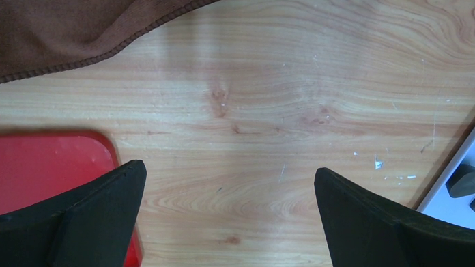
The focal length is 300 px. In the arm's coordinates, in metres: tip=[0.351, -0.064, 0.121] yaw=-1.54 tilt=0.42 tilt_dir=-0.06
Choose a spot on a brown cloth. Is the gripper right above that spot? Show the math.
Brown cloth: at (33, 21)
Going straight down, the gripper lands at: (226, 97)
Offset right in the image: about -0.139 m
Offset up in the image: about 0.060 m
Image right, in the arm's axes = (cos(yaw), sin(yaw)) = (cos(-1.54), sin(-1.54)) = (0.031, -1.000)
Image up, in the arm's axes = (-sin(yaw), cos(yaw)) = (1.000, 0.031)
Move = offset right * image right + offset up * image up = -0.139 * (0.031, -1.000) + 0.060 * (1.000, 0.031) = (0.056, 0.141) m
New position = tip + move = (0.351, -0.064) + (0.056, 0.141) = (0.407, 0.077) m
Distance to move = sqrt(0.056^2 + 0.141^2) = 0.152 m
Lined up (within 0.02 m)? 0.152 >= 0.02, so no
